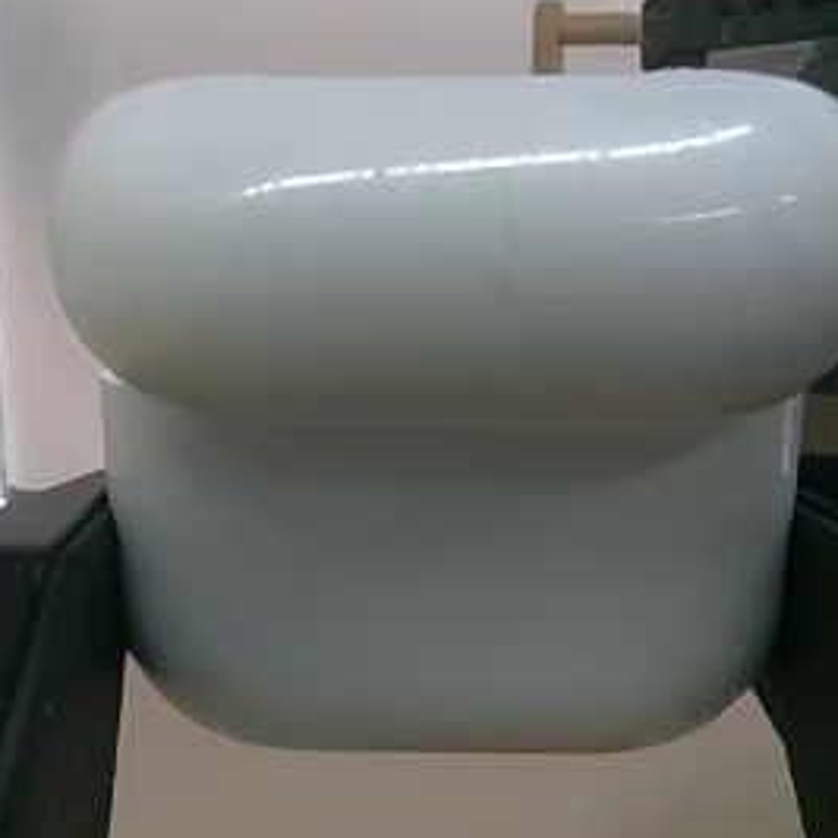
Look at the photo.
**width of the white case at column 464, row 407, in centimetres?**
around 4.8cm

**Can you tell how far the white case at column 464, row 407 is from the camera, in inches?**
around 3.0in

